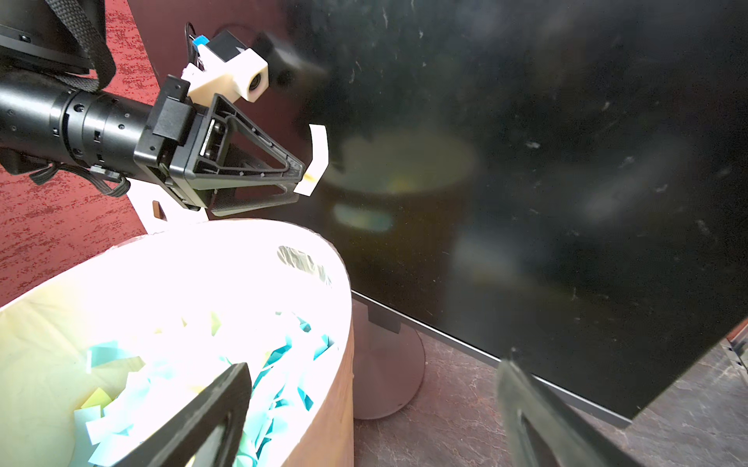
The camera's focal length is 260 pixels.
**Question:** Which way should you move, and how far in each direction, so you point directly at the narrow yellow sticky note, in inches?
**Answer:** 2.2 inches to the left, 1.1 inches up.

**Question:** Is the gripper going to be short of the narrow yellow sticky note even after moving 3.8 inches in the direction it points?
**Answer:** Yes.

